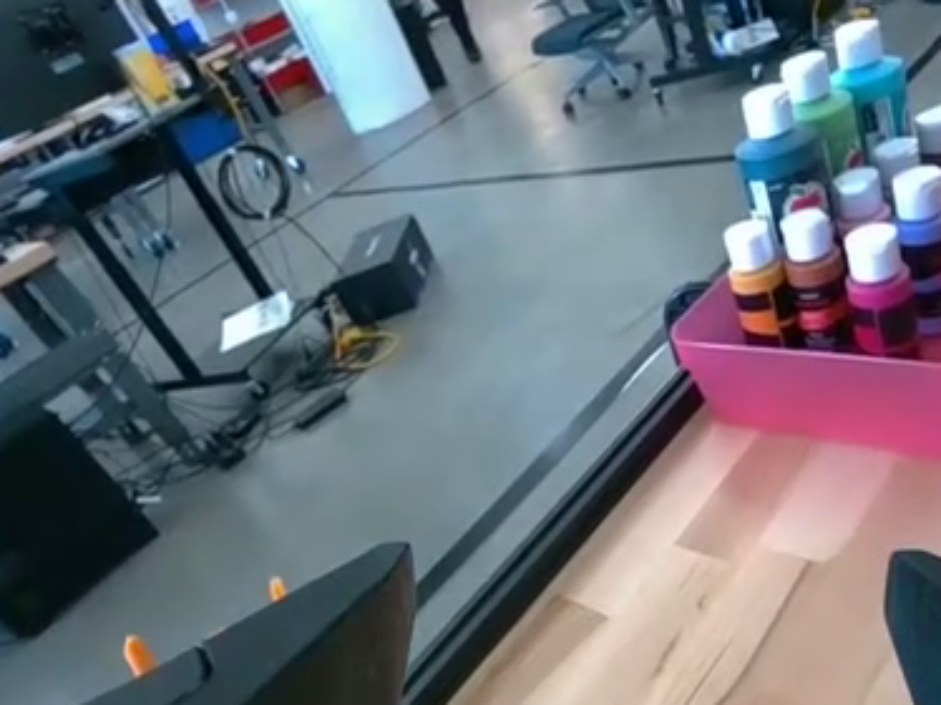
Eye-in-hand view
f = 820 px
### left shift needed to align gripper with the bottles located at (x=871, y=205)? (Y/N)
N

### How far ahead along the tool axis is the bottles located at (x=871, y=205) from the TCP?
around 413 mm

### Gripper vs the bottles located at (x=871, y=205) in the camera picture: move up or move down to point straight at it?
up

